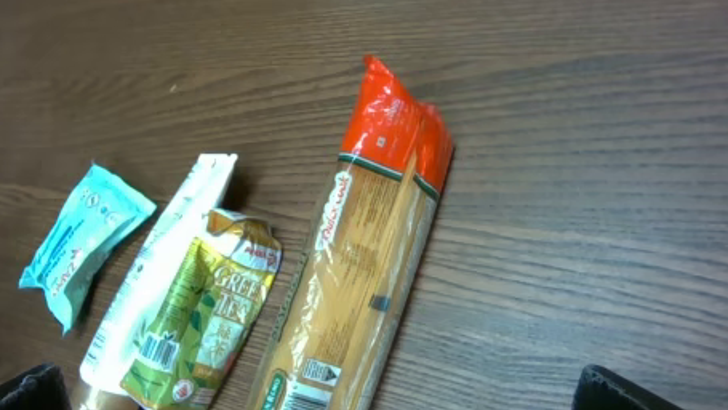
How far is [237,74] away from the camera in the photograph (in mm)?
446

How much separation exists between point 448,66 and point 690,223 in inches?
7.09

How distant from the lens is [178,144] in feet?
1.455

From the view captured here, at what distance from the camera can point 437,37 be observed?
1.281ft

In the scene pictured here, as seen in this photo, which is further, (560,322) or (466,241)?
(466,241)

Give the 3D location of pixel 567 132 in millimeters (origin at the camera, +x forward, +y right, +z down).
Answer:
(338, 127, -46)

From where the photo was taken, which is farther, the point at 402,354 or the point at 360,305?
the point at 402,354

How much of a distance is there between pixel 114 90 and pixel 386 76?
0.318 meters

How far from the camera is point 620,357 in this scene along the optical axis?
0.953ft

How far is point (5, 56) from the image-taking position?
58.0cm

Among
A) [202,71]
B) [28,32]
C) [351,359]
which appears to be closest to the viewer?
[351,359]

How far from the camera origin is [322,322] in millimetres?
292

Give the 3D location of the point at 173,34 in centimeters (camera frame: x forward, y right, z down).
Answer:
(49.0, -18.6, -16.7)

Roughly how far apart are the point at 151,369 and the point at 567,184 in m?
0.282

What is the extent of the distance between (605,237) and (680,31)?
14.0cm

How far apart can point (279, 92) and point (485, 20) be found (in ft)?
0.552

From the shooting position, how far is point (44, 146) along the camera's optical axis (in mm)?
505

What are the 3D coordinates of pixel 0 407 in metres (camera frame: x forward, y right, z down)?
(0.072, -0.053, 0.030)

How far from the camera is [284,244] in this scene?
1.243ft

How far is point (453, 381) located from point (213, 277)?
0.167m

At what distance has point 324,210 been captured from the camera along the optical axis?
1.014 feet

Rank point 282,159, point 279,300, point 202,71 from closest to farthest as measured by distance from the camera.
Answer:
1. point 279,300
2. point 282,159
3. point 202,71

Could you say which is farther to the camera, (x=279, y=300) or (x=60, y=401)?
(x=279, y=300)
